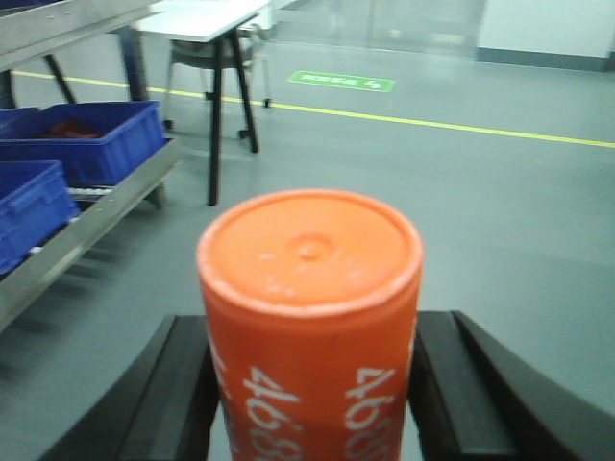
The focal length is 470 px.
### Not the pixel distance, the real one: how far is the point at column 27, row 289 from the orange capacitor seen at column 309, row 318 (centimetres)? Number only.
133.3

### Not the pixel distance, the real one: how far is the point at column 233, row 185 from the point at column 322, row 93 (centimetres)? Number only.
135.5

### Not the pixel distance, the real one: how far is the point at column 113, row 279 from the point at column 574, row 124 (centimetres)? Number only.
271.4

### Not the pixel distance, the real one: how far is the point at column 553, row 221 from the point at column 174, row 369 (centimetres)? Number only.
221.5

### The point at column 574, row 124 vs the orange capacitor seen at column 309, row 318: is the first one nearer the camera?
Nope.

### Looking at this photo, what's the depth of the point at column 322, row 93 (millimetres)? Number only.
3317

